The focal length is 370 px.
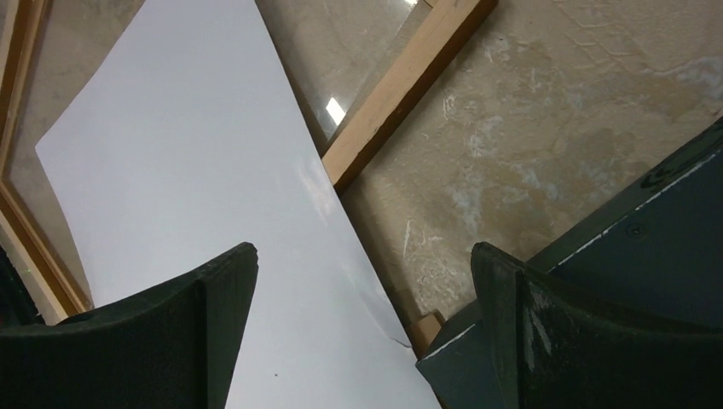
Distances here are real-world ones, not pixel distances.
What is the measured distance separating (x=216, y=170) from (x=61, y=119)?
204 millimetres

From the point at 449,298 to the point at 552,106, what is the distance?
10.5 cm

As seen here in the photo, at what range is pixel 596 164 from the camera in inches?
6.12

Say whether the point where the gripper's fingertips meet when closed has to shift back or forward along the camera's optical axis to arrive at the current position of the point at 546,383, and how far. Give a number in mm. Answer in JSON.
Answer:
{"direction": "back", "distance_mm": 62}

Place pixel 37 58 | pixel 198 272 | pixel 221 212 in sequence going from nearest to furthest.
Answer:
1. pixel 198 272
2. pixel 221 212
3. pixel 37 58

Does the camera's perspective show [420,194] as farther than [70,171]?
No

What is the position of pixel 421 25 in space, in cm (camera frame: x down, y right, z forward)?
(-8.1, 2.3, 16.1)

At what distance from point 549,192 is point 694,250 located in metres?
0.060

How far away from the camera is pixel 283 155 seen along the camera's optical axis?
0.229 meters

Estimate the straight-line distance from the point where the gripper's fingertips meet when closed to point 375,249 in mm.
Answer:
62

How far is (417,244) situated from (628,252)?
0.324 ft

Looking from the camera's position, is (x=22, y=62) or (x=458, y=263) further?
(x=22, y=62)

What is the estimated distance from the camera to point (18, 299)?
425 millimetres

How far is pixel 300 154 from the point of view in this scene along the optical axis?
22.3 cm

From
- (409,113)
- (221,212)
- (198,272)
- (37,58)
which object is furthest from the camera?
(37,58)

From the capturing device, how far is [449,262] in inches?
7.55

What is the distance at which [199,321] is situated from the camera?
9.7cm

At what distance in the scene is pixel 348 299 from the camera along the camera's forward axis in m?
0.218

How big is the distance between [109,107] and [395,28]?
10.13 inches

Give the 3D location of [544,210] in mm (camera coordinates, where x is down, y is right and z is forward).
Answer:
(0, 80, 168)

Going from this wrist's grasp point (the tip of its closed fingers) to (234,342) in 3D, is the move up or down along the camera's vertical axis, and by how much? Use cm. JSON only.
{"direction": "down", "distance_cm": 2.9}

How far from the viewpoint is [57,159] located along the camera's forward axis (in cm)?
35.4

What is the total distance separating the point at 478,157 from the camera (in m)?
0.177

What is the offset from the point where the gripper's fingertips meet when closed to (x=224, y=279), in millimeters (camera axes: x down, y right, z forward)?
(6, -43, -36)

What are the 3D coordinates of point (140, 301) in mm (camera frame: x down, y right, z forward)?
(21, -54, 87)

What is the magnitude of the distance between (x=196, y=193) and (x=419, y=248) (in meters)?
0.172

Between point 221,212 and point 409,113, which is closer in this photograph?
point 409,113
